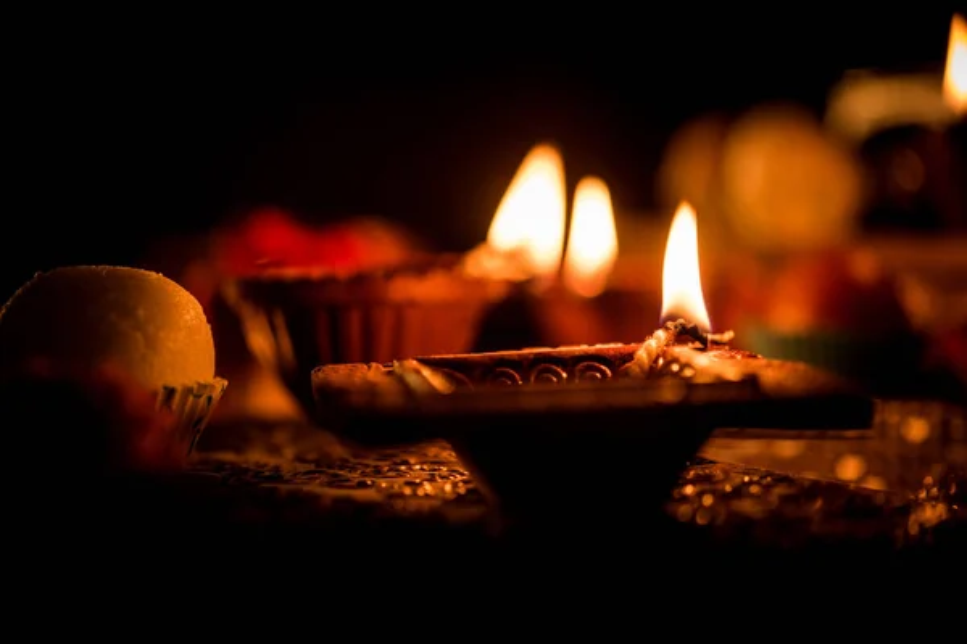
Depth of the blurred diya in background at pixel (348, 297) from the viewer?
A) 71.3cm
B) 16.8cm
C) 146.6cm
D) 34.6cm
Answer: D) 34.6cm
